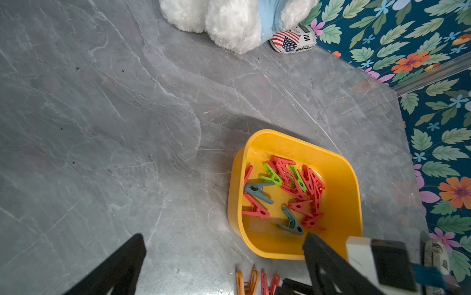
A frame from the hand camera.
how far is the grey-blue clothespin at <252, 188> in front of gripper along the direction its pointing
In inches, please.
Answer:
Roughly 6.4 in.
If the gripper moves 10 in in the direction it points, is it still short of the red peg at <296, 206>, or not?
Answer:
No
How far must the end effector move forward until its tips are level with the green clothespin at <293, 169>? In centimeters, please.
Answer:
That'd be 21.2 cm.
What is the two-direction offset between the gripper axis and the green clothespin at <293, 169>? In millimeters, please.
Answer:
To center the green clothespin at <293, 169> on the tool axis, the gripper moves 130 mm to the right and 94 mm down.
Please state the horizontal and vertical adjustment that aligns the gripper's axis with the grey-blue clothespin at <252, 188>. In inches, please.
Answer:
Shift 1.7 in to the right and 3.9 in down.
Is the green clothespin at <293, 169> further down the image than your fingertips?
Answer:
No.
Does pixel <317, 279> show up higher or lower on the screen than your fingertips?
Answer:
In the picture, pixel <317, 279> appears lower than the fingertips.
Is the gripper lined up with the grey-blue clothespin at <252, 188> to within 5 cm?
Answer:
No
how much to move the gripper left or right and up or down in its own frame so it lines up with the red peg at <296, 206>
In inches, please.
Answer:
The sideways and vertical offset from the gripper's axis to the red peg at <296, 206> is 5.1 in to the right and 5.6 in down.
